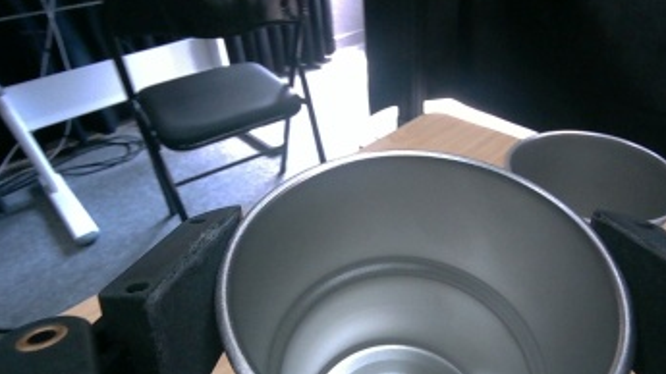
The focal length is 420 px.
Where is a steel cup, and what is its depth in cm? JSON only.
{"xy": [419, 305], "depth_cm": 12.8}
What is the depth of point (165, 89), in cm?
114.3
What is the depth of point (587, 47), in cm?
116.7
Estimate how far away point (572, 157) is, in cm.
24.6
